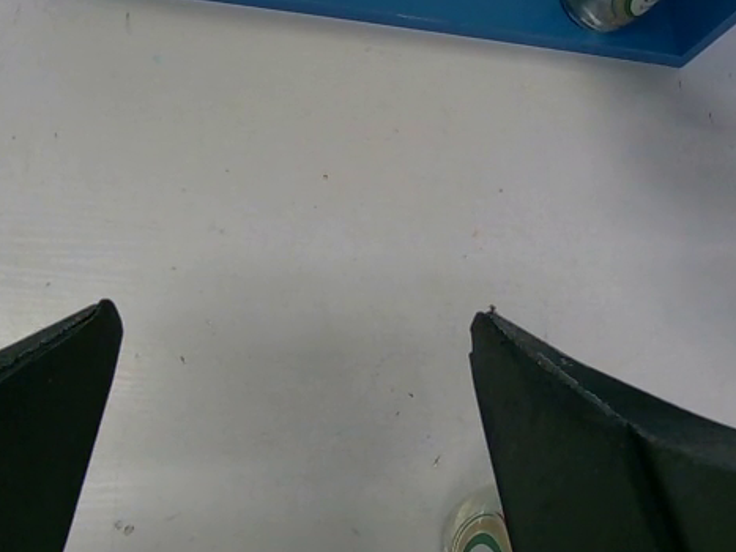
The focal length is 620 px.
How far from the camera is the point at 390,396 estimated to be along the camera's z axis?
0.351 metres

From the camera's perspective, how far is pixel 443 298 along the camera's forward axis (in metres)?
0.383

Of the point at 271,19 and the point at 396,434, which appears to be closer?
the point at 396,434

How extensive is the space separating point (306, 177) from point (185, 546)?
0.214 m

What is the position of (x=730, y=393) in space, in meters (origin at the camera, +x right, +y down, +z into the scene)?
(0.240, 0.078, 0.431)

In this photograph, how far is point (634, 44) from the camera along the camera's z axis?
0.504m

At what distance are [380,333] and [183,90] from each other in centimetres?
19.1

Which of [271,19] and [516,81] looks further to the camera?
[516,81]

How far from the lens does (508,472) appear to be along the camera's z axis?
125mm

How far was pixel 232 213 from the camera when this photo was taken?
1.163 ft

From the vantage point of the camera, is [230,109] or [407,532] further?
[230,109]

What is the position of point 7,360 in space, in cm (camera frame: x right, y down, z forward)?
(-6.2, 1.5, 10.2)

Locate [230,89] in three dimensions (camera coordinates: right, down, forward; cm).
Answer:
(-8.7, -11.9, 38.1)

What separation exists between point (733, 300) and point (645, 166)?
11.4cm

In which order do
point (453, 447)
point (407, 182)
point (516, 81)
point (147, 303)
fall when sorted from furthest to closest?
point (516, 81) > point (407, 182) > point (453, 447) > point (147, 303)

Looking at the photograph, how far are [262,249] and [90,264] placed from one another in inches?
3.71

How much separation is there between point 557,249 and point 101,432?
0.302 m

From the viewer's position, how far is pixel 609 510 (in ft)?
0.274

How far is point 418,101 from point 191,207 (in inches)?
6.98

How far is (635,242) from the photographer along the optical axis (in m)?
0.449

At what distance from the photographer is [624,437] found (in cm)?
8.1

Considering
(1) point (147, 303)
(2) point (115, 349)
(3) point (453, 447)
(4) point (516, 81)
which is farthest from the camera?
(4) point (516, 81)

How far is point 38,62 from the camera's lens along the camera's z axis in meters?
0.345
